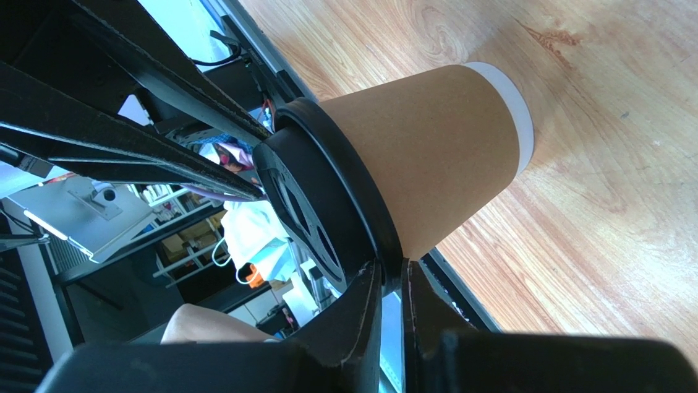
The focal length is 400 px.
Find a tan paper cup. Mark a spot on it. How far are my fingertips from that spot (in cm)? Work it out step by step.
Where the fingertips would meet: at (389, 267), depth ~ 14.9 cm
Tan paper cup: at (438, 125), depth ~ 15.0 cm
Forward = object depth - fingertip depth = 15.0 - 14.9 = 0.1 cm
Right of the fingertips ~ 1.8 cm
Down from the fingertips ~ -5.3 cm
Distance = sqrt(forward**2 + right**2 + down**2) = sqrt(0.1**2 + 1.8**2 + (-5.3)**2) = 5.6 cm
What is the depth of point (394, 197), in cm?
13.8
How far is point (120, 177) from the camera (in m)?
0.178
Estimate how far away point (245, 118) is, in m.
0.167
